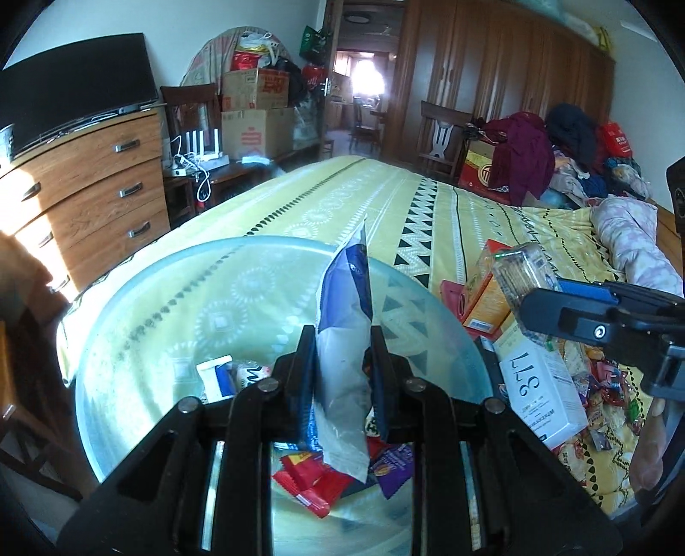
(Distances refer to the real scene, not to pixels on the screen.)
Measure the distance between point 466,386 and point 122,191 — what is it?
3.677 ft

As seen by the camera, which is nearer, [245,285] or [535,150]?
[245,285]

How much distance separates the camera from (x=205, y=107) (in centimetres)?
121.7

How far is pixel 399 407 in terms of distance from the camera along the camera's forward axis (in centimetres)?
7.1

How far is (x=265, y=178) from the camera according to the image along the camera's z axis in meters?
1.472

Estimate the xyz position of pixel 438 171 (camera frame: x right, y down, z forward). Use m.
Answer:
(0.769, -0.769, 1.791)

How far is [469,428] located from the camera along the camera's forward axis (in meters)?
0.061

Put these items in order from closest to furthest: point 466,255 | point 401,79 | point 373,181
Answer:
point 466,255 → point 373,181 → point 401,79

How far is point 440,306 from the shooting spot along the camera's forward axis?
268 millimetres

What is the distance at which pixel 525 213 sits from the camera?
1111mm

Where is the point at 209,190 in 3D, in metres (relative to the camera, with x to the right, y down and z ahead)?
(-0.614, -0.396, 1.108)

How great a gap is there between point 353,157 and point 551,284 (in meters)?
1.262

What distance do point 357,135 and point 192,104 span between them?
3227mm

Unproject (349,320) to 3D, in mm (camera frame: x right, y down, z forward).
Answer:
(5, 18, 98)

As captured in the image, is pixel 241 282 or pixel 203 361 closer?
pixel 203 361

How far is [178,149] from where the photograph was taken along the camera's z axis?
1.072 metres

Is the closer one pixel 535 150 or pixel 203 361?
pixel 203 361

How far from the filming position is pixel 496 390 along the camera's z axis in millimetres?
235

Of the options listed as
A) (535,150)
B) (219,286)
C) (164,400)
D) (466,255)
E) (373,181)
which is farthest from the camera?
(535,150)

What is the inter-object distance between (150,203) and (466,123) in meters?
2.028

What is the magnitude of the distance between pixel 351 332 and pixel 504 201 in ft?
5.737

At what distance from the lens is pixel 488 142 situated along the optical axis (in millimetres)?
1332

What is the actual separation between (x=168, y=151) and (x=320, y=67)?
1.609 metres
